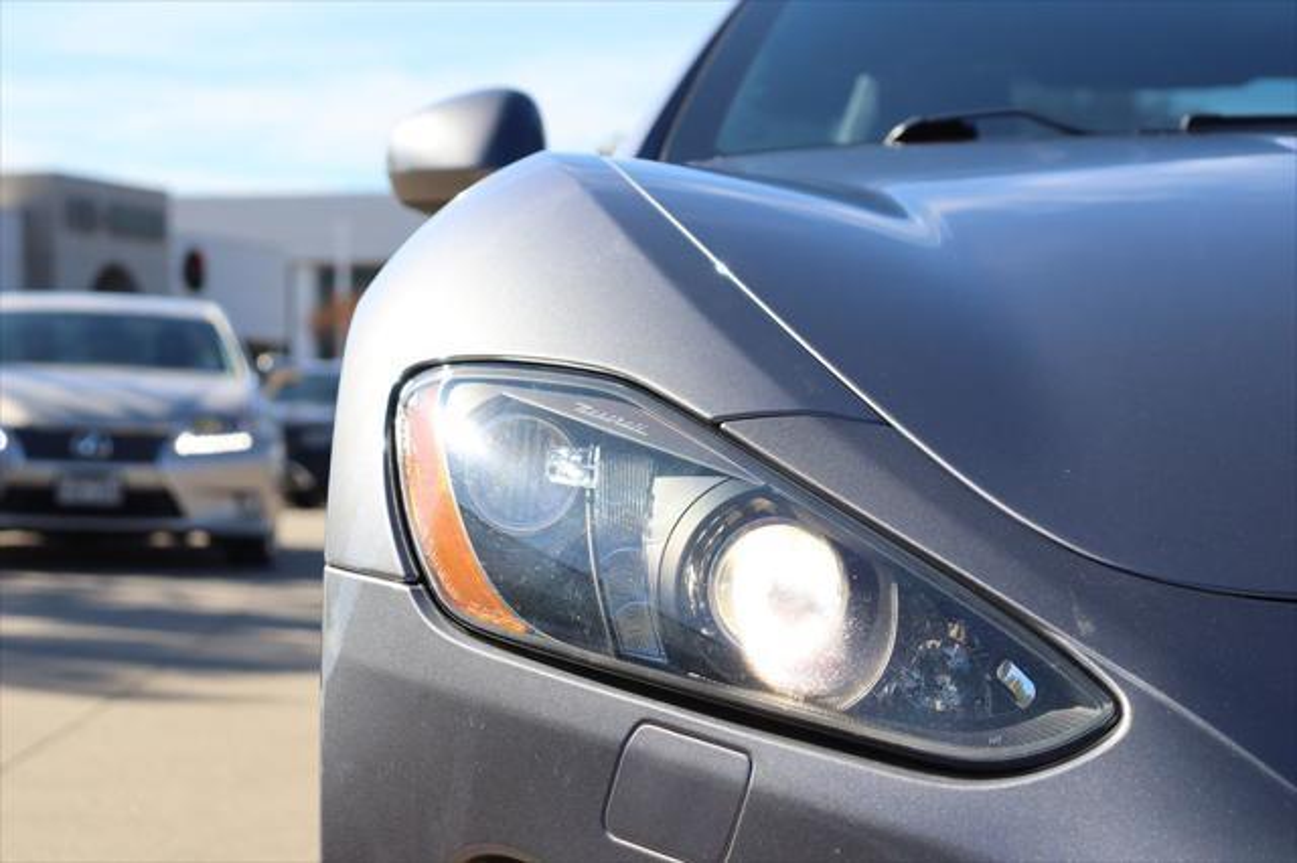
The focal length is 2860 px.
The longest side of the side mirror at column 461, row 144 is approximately 0.2 m.
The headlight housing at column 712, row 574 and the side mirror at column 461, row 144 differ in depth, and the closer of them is the headlight housing.
